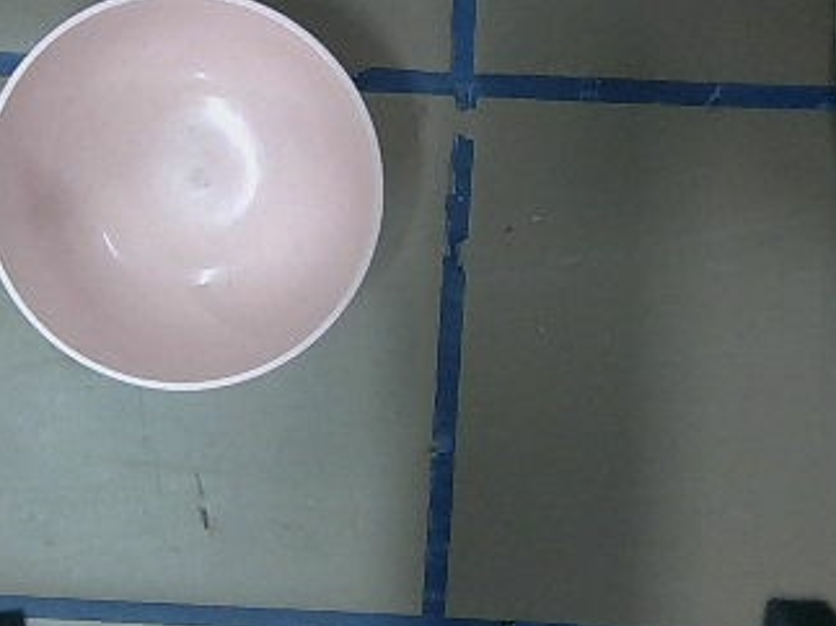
1. Guess how far the pink bowl is from the lens. Use a full sentence.
In camera coordinates, the pink bowl has a depth of 503 mm.
2. How about the pink bowl, does it exceed 70 mm across? Write 1 for yes and 0 for no.
1
